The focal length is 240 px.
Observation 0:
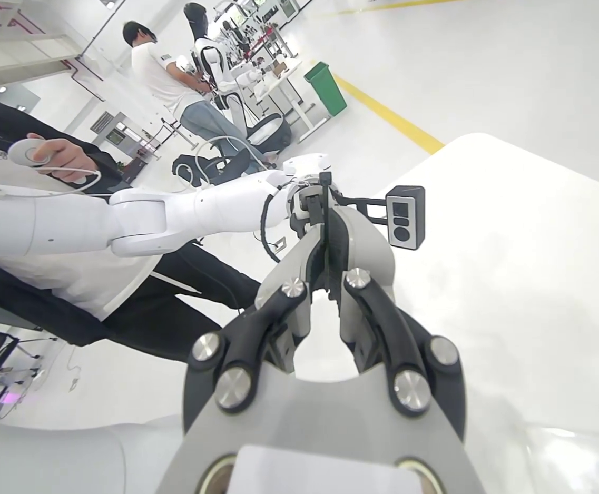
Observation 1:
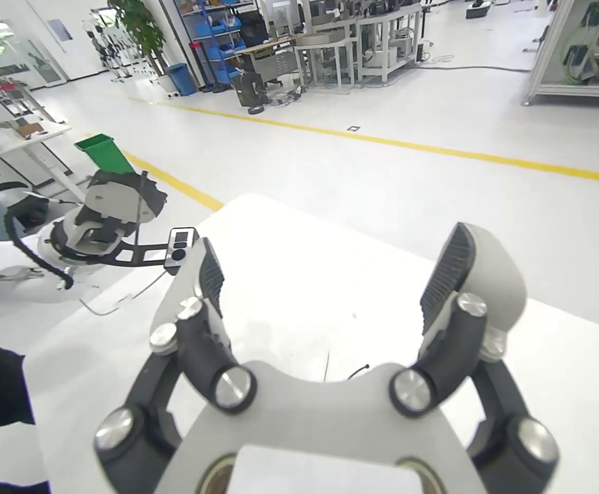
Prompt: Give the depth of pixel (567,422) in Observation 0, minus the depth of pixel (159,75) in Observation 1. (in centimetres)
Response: -475.6cm

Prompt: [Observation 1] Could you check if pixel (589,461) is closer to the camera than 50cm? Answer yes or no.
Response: yes

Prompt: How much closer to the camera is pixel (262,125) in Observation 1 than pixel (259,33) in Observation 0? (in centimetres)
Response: 194.8cm

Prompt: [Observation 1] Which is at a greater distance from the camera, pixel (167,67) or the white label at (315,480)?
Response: pixel (167,67)

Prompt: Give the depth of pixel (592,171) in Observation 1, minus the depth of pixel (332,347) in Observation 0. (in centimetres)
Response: 88.1cm

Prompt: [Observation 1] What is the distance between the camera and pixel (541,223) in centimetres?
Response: 121.9cm

